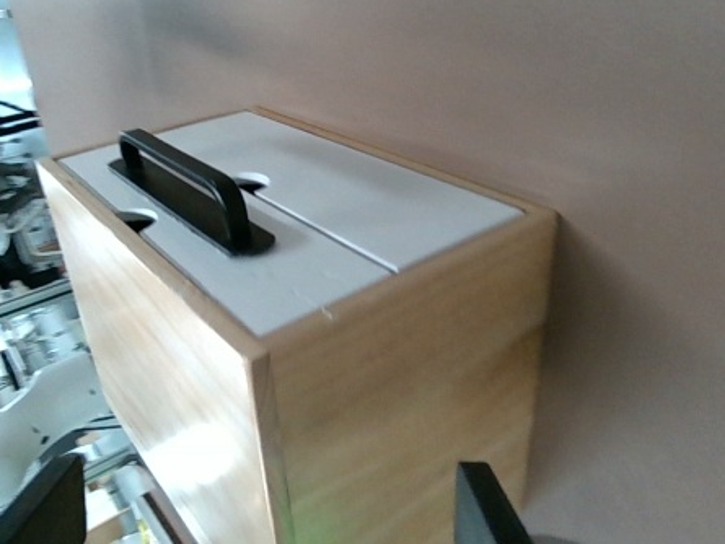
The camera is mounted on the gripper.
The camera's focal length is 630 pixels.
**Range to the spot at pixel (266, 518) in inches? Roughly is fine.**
12 inches.

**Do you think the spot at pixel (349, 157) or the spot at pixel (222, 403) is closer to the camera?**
The spot at pixel (222, 403).

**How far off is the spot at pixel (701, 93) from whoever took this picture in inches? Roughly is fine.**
11 inches.

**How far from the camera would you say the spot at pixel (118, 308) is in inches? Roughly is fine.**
17 inches.

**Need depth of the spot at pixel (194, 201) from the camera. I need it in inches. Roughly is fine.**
15 inches.

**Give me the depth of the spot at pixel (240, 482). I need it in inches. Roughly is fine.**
13 inches.

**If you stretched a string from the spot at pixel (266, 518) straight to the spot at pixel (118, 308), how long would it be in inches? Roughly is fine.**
7 inches.

